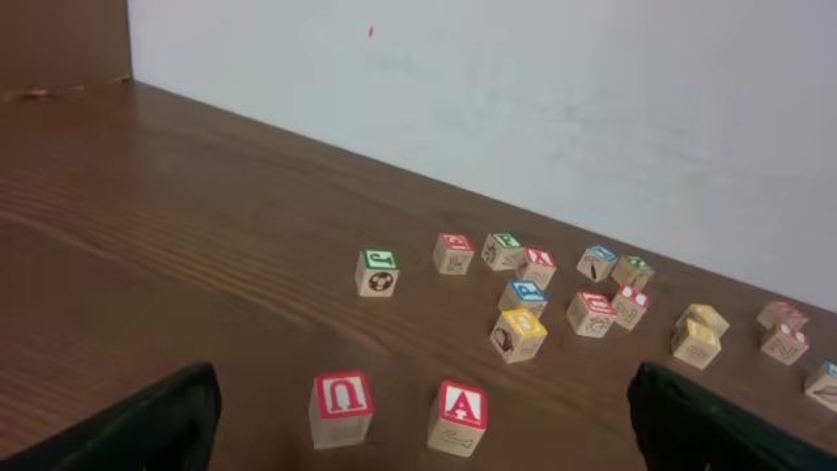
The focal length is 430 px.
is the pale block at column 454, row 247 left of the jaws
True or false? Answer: false
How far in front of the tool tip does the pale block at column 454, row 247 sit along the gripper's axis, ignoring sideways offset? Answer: ~29.9 centimeters
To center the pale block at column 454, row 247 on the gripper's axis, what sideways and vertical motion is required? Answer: right by 3.3 centimeters, down by 12.2 centimeters
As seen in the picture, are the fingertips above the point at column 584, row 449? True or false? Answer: true
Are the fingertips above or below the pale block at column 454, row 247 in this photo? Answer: below
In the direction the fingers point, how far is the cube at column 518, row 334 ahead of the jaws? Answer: ~19.6 centimeters
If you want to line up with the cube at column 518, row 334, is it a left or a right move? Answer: right
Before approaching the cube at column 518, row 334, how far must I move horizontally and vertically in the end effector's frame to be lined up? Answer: right by 7.7 centimeters, down by 14.4 centimeters
